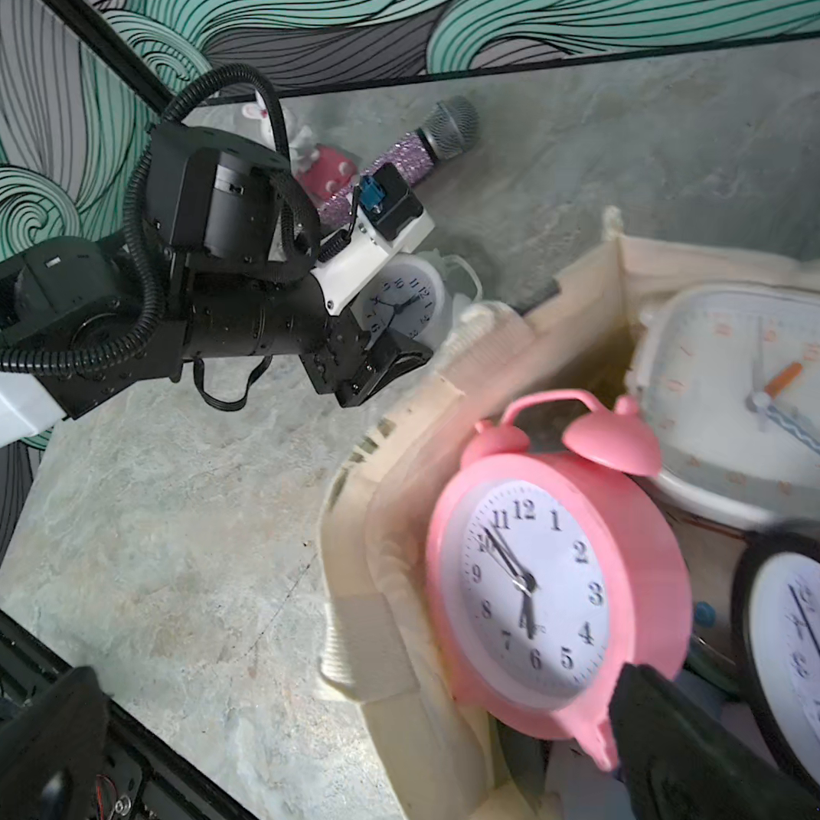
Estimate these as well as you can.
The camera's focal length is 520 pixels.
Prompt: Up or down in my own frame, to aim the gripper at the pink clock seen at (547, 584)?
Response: down

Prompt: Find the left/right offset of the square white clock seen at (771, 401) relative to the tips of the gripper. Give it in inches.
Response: right: 6 inches

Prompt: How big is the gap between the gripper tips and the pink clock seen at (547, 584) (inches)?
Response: 6 inches

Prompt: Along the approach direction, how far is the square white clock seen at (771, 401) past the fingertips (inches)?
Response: 5 inches

